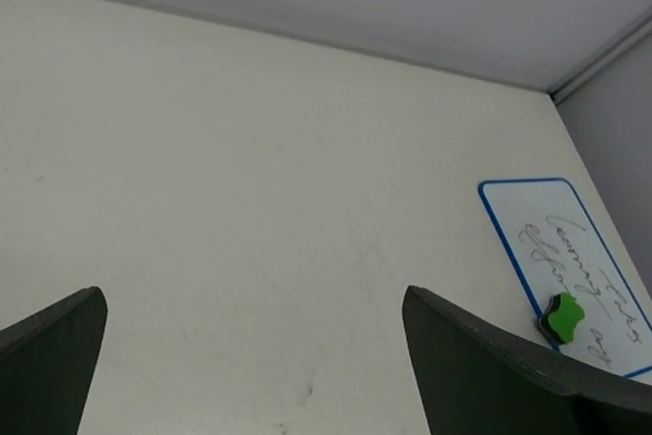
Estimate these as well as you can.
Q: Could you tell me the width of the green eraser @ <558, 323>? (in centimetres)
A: 4cm
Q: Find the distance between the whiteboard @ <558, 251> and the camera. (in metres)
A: 0.71m
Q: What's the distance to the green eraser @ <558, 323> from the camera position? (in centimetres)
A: 63cm
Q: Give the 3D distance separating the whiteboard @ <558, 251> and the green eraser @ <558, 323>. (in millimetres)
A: 133mm
